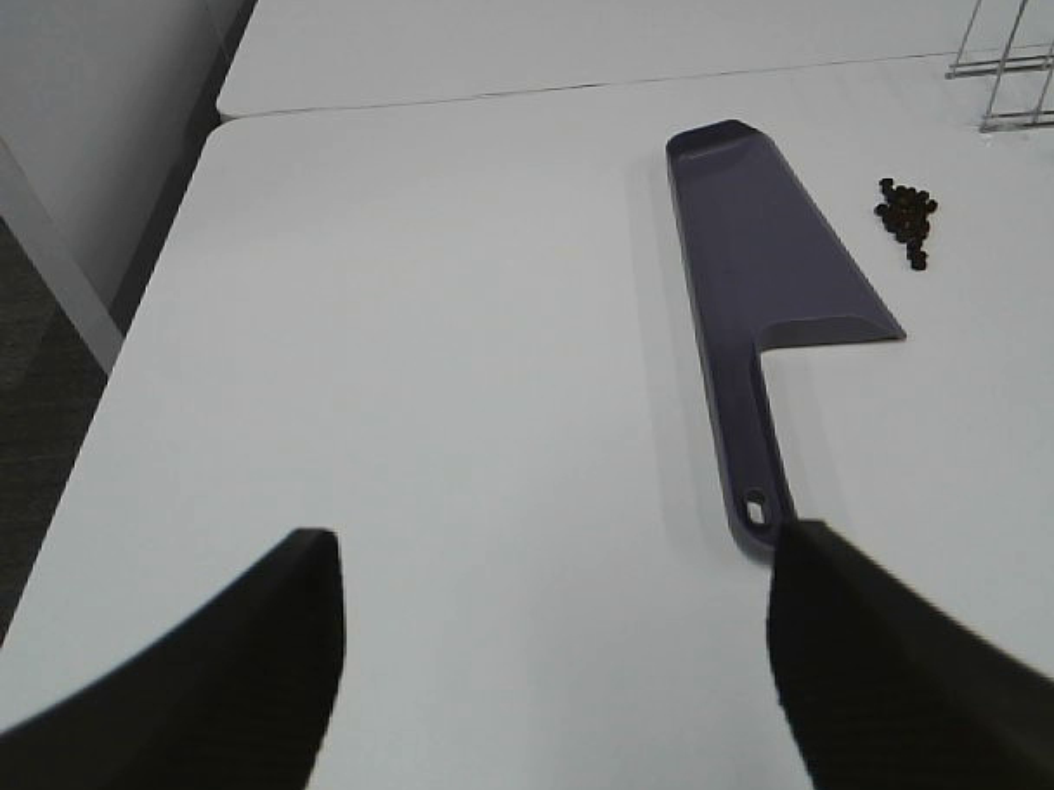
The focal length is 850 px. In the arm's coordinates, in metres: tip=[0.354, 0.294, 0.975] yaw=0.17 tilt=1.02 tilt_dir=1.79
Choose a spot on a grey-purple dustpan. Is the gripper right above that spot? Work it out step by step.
Grey-purple dustpan: pixel (758, 302)
Where the gripper would land: below the picture
Offset right in the picture ≈ 0.107 m
Offset up in the picture ≈ 0.283 m
Picture right, in the arm's axes = (cos(yaw), sin(yaw)) = (cos(0.17), sin(0.17)) = (0.986, 0.169)
Picture up, in the arm's axes = (-sin(yaw), cos(yaw)) = (-0.169, 0.986)
Move = offset right · picture right + offset up · picture up = 0.107 · (0.986, 0.169) + 0.283 · (-0.169, 0.986) = (0.058, 0.297) m
Goal = tip + move = (0.354, 0.294) + (0.058, 0.297) = (0.412, 0.591) m
Length of the move = √(0.058² + 0.297²) = 0.303 m
Lined up (within 0.02 m)? 0.303 ≥ 0.02, so no
